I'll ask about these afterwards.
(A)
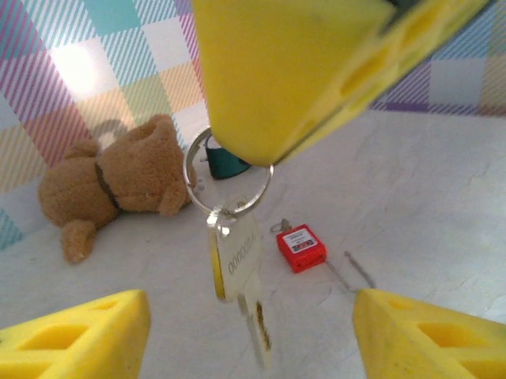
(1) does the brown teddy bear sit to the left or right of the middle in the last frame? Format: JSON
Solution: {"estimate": "left"}
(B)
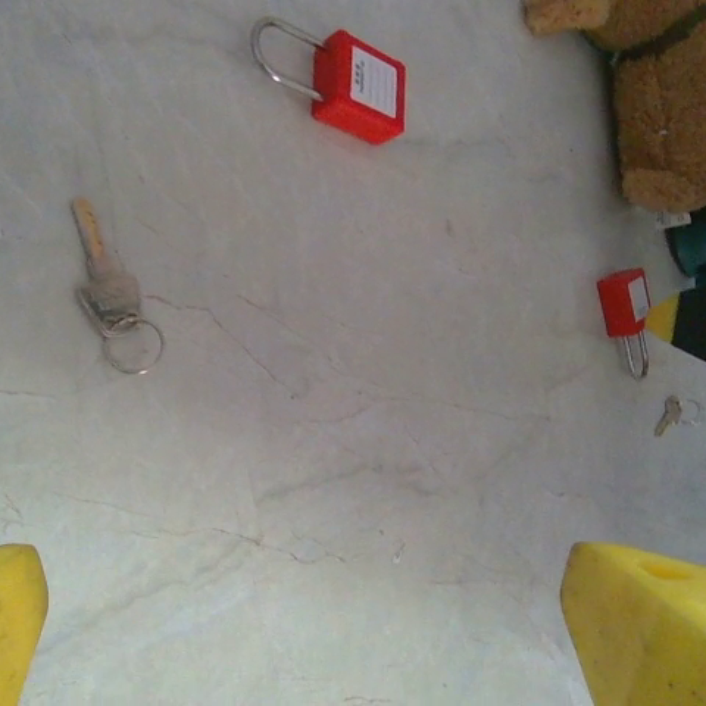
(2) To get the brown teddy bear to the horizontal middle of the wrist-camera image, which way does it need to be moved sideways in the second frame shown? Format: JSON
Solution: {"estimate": "left"}
